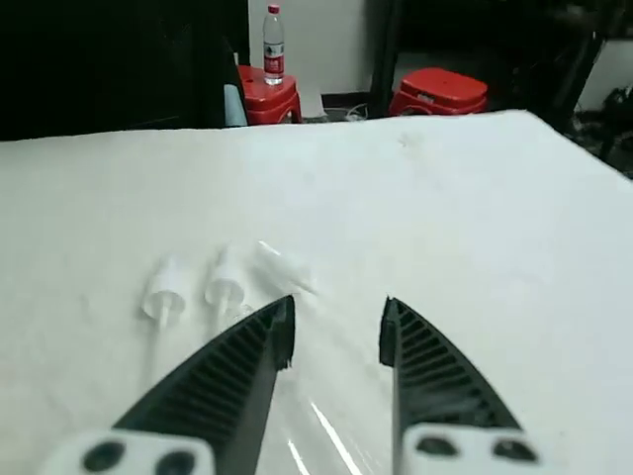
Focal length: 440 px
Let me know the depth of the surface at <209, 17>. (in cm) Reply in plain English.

About 57.4cm from the camera.

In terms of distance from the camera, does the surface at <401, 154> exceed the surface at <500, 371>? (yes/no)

yes

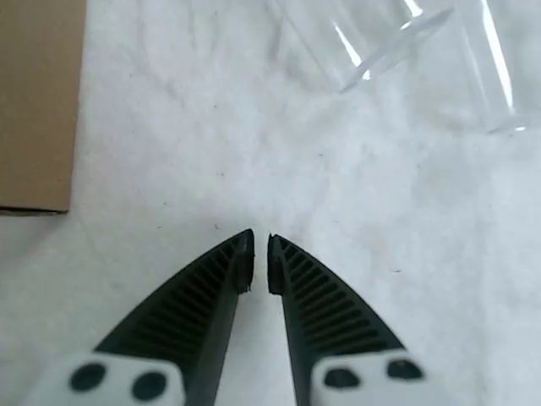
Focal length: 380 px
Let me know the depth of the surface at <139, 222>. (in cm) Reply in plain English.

About 17.2cm from the camera.

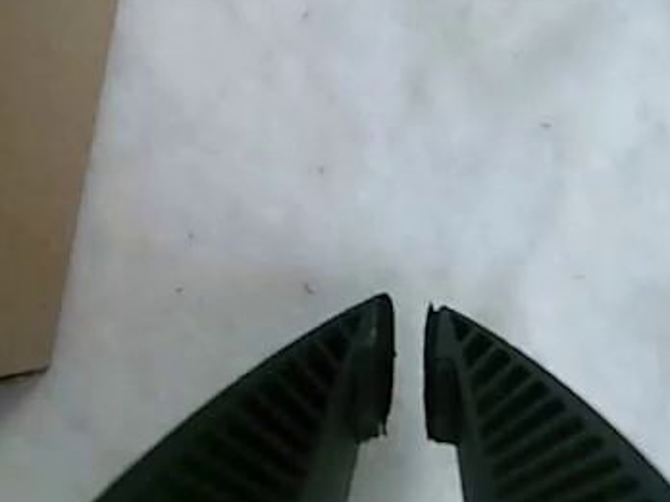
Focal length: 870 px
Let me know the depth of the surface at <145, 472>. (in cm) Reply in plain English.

About 10.1cm from the camera.

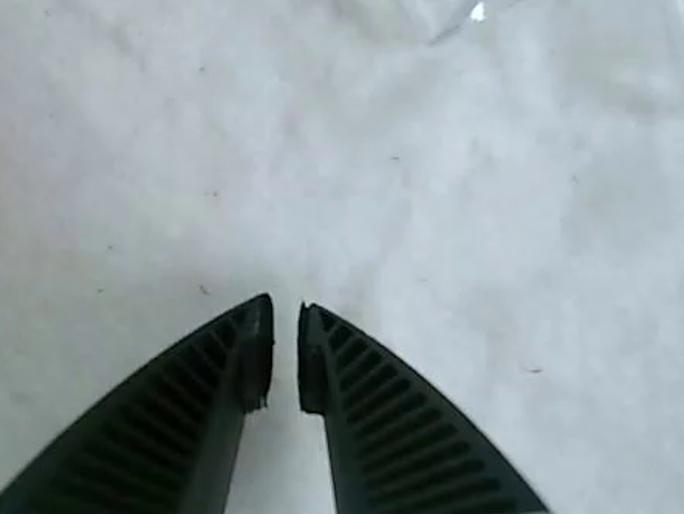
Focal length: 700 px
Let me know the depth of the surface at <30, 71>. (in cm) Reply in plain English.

About 17.6cm from the camera.

